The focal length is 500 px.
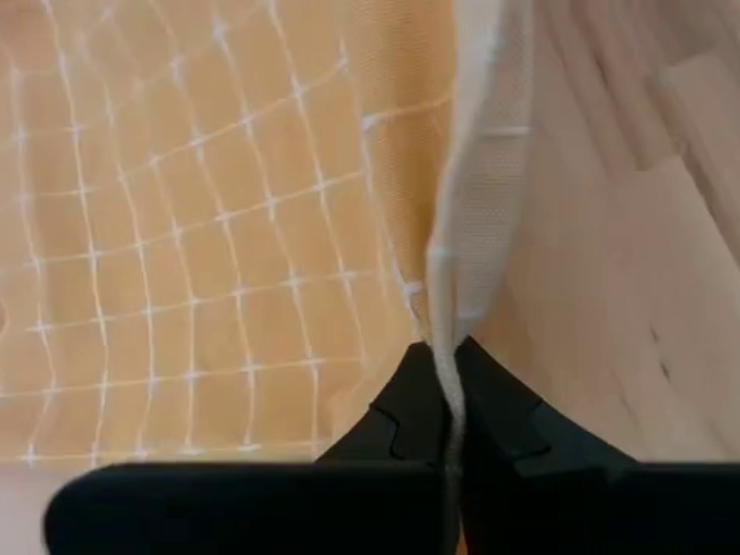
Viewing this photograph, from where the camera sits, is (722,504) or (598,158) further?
(598,158)

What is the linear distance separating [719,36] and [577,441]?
0.242 meters

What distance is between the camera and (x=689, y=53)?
0.221 meters

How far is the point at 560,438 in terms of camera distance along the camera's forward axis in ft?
0.206

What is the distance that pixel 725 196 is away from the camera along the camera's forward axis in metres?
0.212

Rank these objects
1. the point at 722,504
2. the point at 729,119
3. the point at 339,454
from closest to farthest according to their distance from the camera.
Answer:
the point at 722,504, the point at 339,454, the point at 729,119

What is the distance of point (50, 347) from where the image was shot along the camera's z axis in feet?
0.957

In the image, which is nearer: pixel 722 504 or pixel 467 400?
pixel 722 504

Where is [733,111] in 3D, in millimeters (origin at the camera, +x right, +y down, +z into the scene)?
(161, -74, 214)

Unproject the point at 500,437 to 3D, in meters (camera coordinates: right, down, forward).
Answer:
(0.017, 0.021, 0.064)

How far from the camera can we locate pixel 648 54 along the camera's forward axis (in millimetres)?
226

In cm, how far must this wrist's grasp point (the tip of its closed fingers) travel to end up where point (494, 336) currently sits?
13.1

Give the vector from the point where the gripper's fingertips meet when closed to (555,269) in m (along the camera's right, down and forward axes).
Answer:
(0.072, -0.024, 0.119)

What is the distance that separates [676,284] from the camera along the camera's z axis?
214 mm

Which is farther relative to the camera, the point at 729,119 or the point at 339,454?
the point at 729,119

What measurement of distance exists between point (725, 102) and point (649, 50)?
0.041 m

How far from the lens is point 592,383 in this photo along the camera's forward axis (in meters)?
0.219

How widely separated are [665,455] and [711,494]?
0.213 metres

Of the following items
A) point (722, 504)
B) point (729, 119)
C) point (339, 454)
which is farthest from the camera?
point (729, 119)

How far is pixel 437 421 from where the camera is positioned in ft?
0.225

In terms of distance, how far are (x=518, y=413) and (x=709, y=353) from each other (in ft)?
0.613

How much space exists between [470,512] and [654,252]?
7.29 inches

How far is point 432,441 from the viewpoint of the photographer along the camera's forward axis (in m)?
0.064

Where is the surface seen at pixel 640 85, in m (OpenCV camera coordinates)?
(0.125, -0.089, 0.225)

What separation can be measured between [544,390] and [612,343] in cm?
3.7

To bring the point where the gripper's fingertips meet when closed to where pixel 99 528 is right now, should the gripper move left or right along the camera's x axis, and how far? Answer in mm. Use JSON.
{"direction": "left", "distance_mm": 34}

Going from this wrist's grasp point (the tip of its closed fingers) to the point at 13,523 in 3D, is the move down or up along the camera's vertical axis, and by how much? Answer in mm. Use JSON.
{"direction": "down", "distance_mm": 126}
